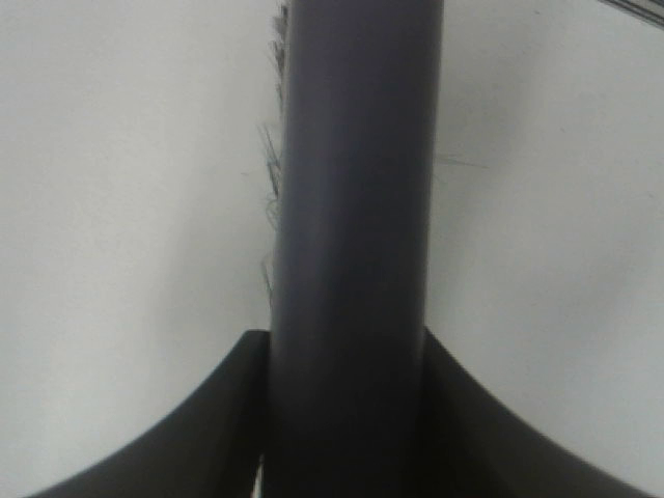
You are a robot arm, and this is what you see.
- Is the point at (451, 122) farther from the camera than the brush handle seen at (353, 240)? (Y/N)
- Y
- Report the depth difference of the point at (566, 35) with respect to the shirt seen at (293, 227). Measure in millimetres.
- I'd need a view that shows the shirt, and this one doesn't.
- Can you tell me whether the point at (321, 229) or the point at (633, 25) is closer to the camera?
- the point at (321, 229)
